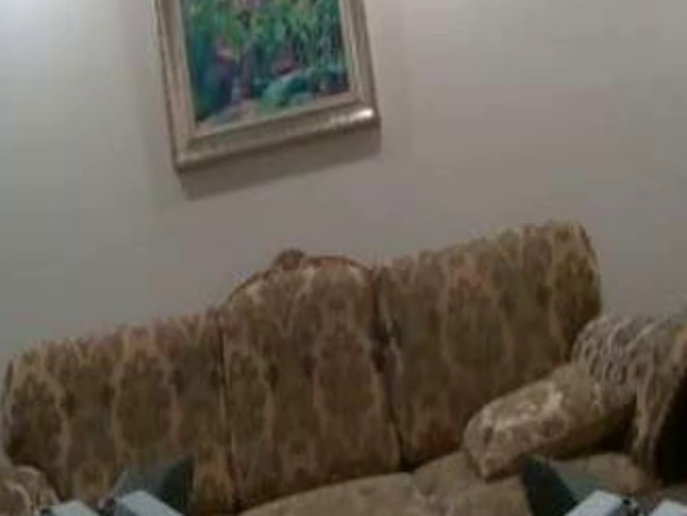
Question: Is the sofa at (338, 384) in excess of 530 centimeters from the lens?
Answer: no

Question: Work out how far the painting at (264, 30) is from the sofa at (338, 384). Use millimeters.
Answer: around 1089 millimeters

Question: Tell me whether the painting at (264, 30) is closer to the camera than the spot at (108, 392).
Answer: no

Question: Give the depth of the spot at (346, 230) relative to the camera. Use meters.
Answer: around 2.636 meters

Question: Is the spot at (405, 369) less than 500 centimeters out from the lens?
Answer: yes

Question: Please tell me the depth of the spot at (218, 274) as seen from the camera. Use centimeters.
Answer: around 259.4 centimeters

